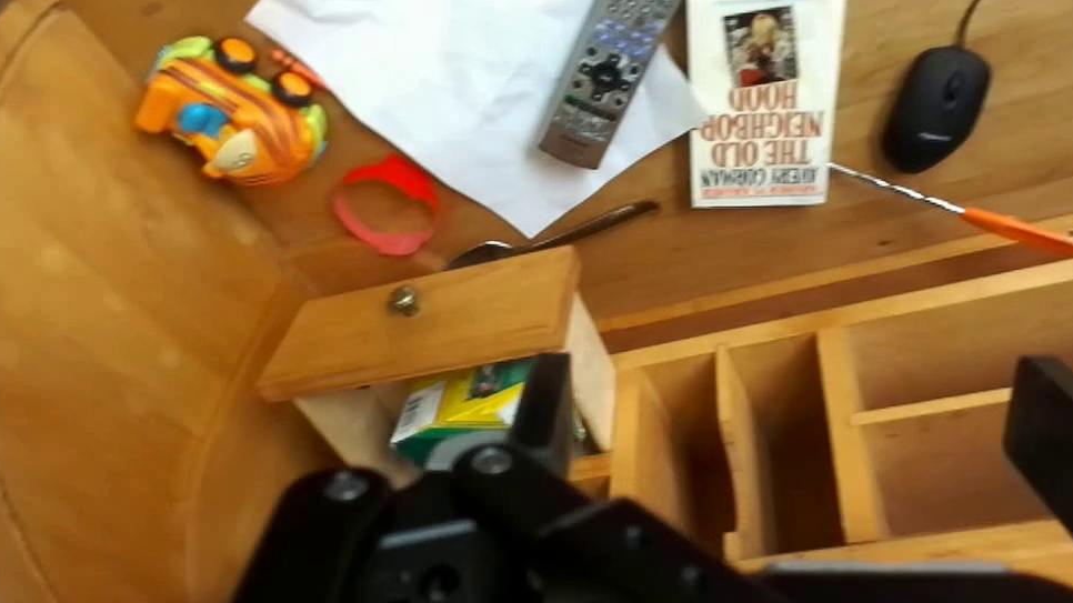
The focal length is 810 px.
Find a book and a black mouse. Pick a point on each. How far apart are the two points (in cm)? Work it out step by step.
Book: at (763, 23), depth: about 55.5 cm
Black mouse: at (945, 79), depth: about 57.7 cm
Offset in the image plane: about 13.6 cm
Depth offset = 57.7 - 55.5 = 2.2 cm
Distance = sqrt(offset in the image plane^2 + depth offset^2) = sqrt(13.6^2 + 2.2^2) = 13.8 cm
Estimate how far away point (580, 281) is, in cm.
75.9
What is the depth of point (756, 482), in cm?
57.2
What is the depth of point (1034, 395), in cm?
15.0
